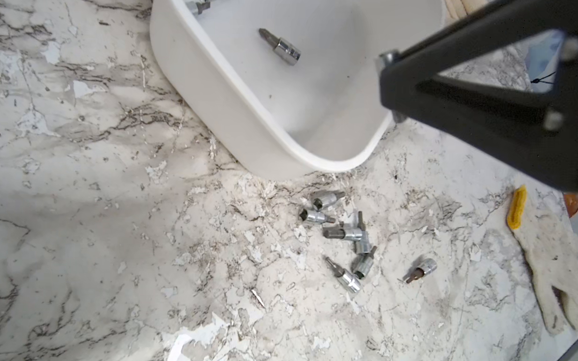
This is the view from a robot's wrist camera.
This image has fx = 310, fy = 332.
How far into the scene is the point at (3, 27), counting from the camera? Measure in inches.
The point at (3, 27) sits about 6.0 inches away.

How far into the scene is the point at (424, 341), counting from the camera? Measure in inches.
The point at (424, 341) sits about 11.7 inches away.

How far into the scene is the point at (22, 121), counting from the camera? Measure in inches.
The point at (22, 121) sits about 5.8 inches away.

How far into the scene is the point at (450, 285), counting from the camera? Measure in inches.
The point at (450, 285) sits about 13.4 inches away.

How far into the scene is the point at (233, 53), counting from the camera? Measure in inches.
The point at (233, 53) sits about 9.5 inches away.

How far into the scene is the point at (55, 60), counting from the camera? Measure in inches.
The point at (55, 60) sits about 6.5 inches away.

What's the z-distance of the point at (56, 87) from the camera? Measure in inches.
It's 6.4 inches away.

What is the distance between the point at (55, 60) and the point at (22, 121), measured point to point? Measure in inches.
~1.5 inches

